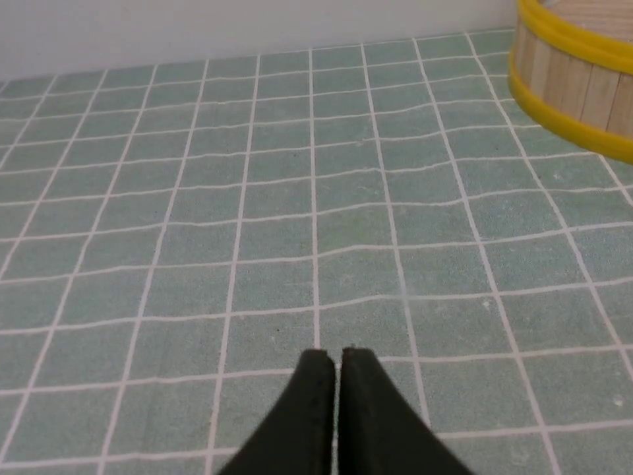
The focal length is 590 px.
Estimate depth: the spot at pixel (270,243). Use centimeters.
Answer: 36.1 cm
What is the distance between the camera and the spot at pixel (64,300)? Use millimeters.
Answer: 340 mm
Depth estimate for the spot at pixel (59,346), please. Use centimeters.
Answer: 31.5 cm
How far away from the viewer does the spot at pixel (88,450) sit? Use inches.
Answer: 10.5 in
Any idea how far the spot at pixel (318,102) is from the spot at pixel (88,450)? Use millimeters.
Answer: 318 mm
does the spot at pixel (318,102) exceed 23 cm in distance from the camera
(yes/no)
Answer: Yes
